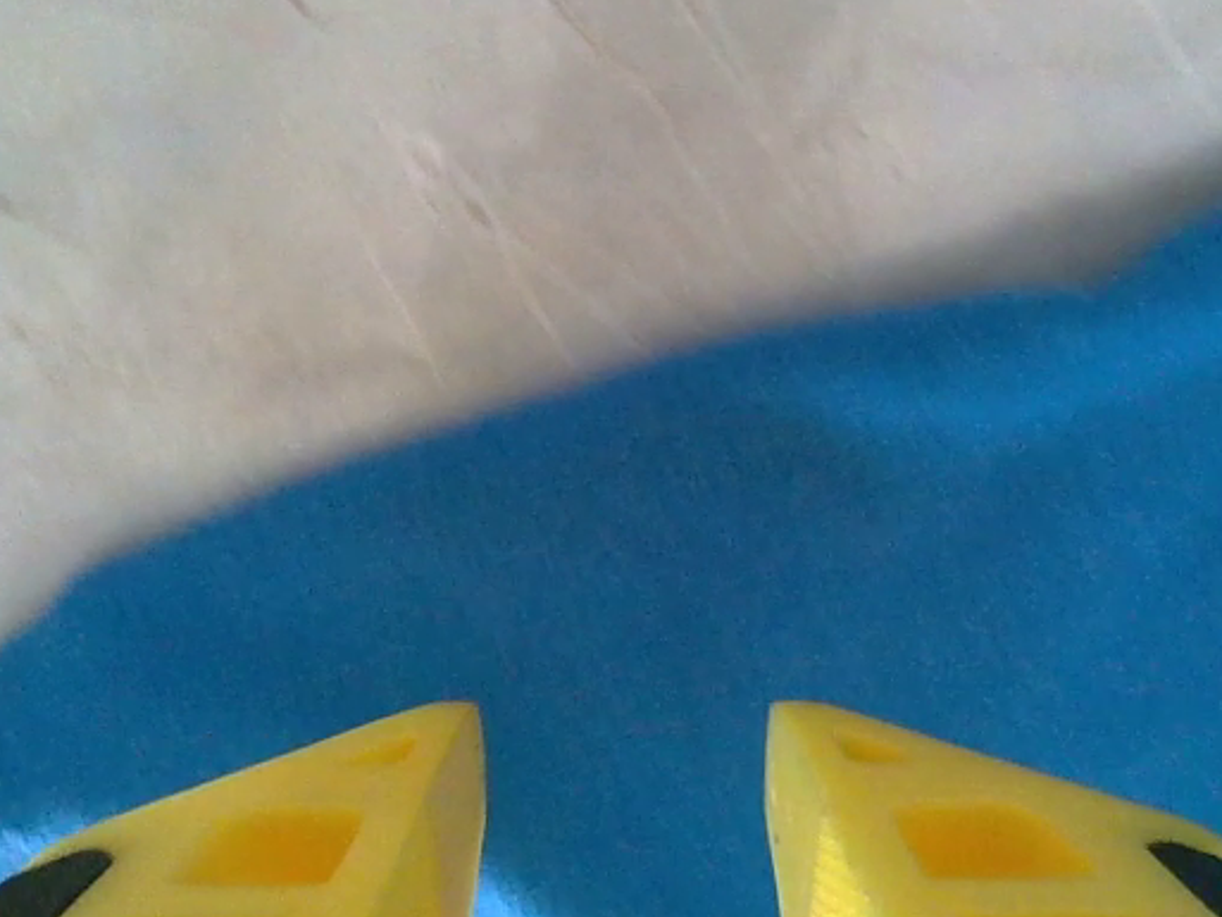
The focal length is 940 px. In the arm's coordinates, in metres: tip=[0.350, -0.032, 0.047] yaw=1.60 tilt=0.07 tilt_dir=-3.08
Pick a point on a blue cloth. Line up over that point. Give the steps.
Blue cloth: pixel (1063, 532)
Spot straight below the gripper: (623, 593)
Offset right in the picture ≈ 0.054 m
Offset up in the picture ≈ 0.008 m
Picture right, in the arm's axes = (cos(yaw), sin(yaw)) = (cos(1.60), sin(1.60)) = (-0.029, 1.000)
Picture up, in the arm's axes = (-sin(yaw), cos(yaw)) = (-1.000, -0.029)
Move = offset right * picture right + offset up * picture up = 0.054 * (-0.029, 1.000) + 0.008 * (-1.000, -0.029) = (-0.010, 0.054) m
New position = tip + move = (0.350, -0.032) + (-0.010, 0.054) = (0.340, 0.022) m
Length of the move = sqrt((-0.010)^2 + 0.054^2) = 0.055 m
Lined up already (within 0.02 m)? 0.055 >= 0.02, so no
